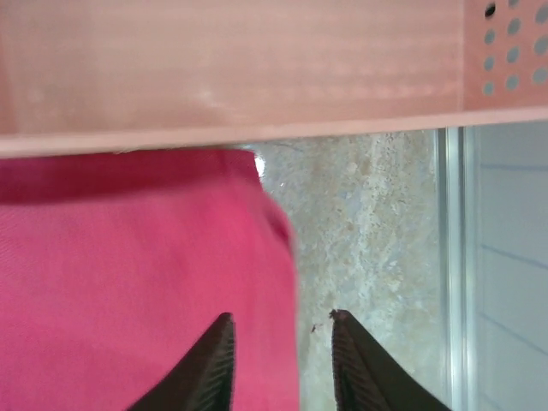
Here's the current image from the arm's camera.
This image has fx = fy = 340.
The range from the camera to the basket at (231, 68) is 19.1 cm.
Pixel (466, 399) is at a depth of 25.7 cm.
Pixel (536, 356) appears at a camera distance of 22.8 cm.
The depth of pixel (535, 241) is 22.1 cm.
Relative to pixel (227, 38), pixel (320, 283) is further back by 3.4 cm.
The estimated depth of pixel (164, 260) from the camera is 19.5 cm.
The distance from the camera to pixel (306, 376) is 23.0 cm.
